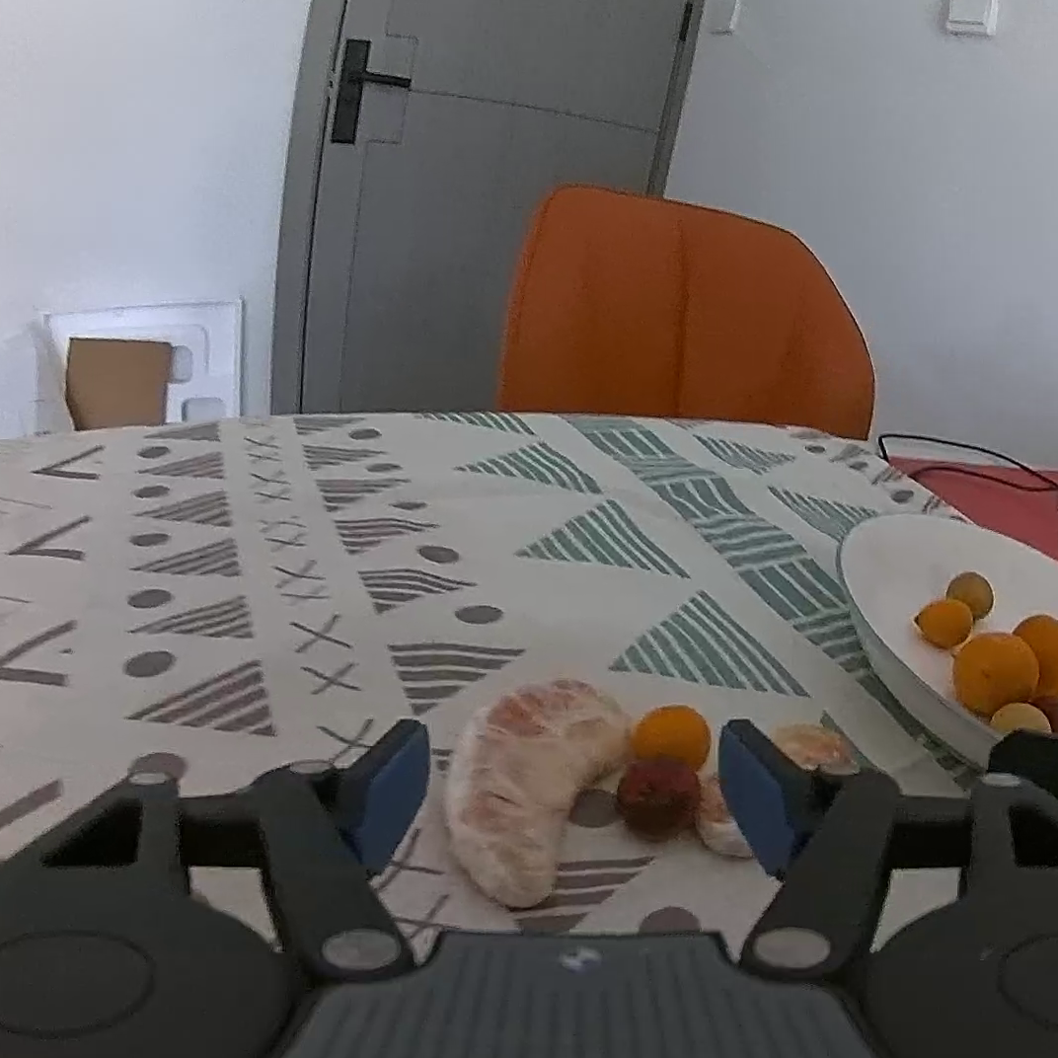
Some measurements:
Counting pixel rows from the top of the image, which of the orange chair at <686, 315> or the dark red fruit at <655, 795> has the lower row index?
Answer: the orange chair
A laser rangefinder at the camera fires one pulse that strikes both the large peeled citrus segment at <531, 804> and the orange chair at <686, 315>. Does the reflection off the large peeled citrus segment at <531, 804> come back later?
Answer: no
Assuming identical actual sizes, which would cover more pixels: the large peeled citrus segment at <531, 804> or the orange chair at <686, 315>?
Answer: the large peeled citrus segment
